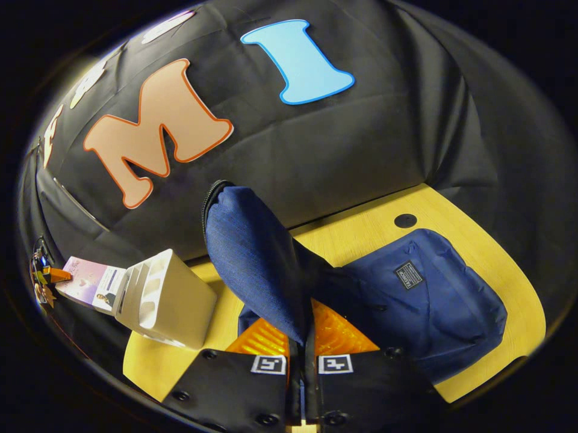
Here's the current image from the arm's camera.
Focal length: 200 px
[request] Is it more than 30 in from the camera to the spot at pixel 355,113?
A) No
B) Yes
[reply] A)
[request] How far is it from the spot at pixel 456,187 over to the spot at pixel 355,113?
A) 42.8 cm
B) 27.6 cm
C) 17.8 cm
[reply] A)
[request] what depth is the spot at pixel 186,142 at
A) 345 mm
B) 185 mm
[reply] A)
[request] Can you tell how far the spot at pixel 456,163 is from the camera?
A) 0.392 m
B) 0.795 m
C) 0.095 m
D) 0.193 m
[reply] A)
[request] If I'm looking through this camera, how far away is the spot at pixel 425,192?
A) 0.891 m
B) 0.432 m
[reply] B)
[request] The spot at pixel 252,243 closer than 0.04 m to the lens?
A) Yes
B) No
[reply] B)
